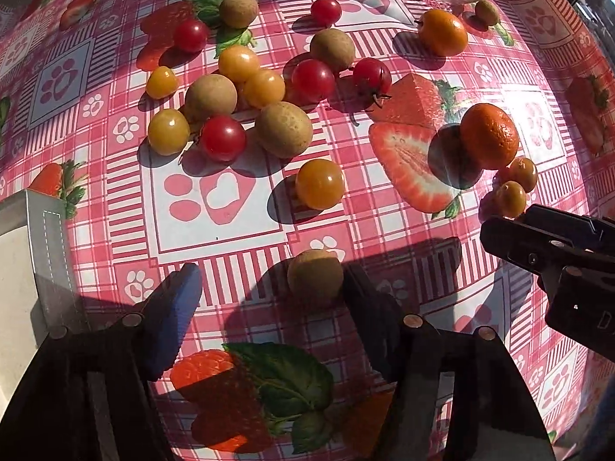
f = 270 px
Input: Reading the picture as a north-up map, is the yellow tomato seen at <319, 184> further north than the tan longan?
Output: Yes.
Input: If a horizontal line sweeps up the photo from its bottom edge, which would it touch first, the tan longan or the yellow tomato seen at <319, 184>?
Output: The tan longan.
